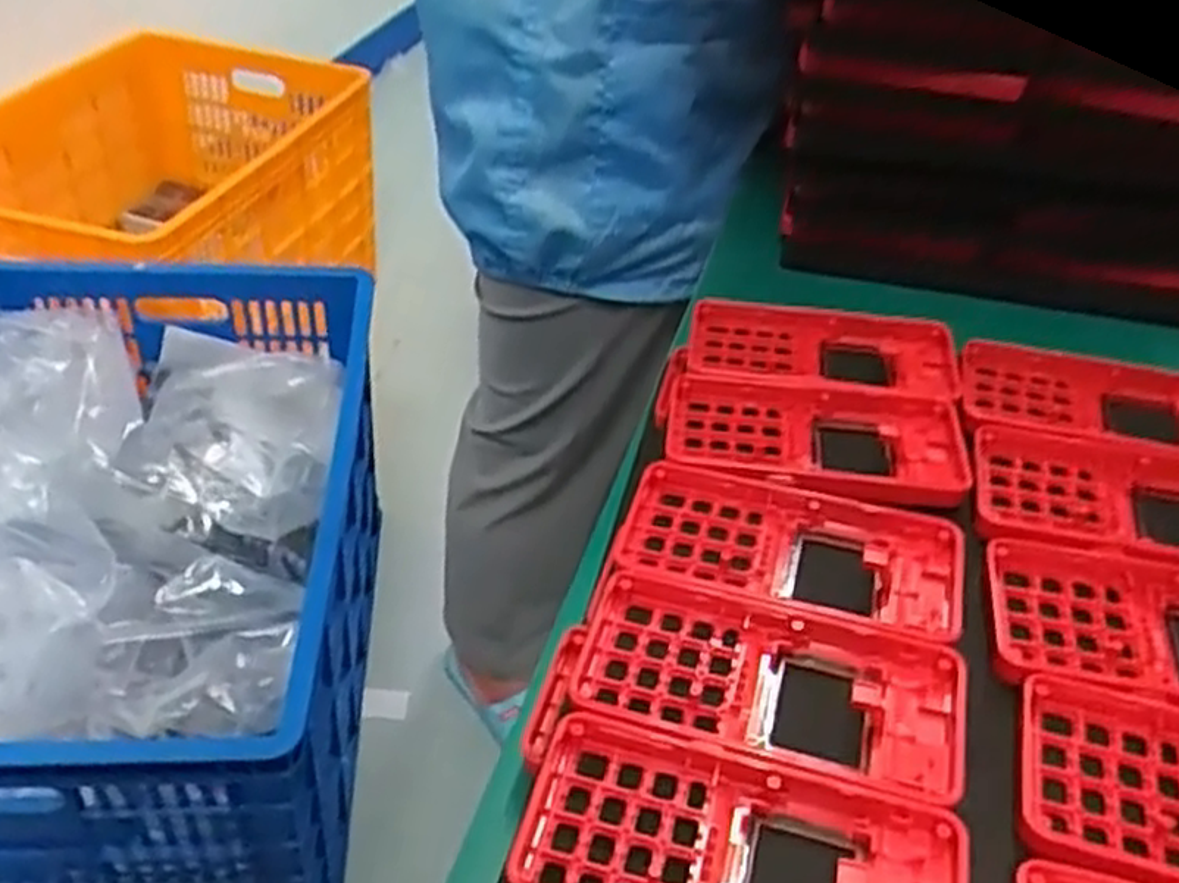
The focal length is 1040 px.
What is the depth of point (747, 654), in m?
0.338
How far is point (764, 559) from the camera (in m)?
0.389
